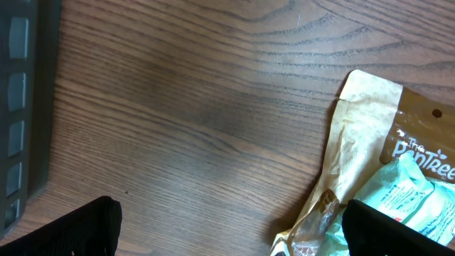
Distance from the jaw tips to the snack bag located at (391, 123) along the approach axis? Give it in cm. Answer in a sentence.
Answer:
Projected onto the approach axis, the distance from the fingertips to the snack bag located at (391, 123) comes to 10.1cm.
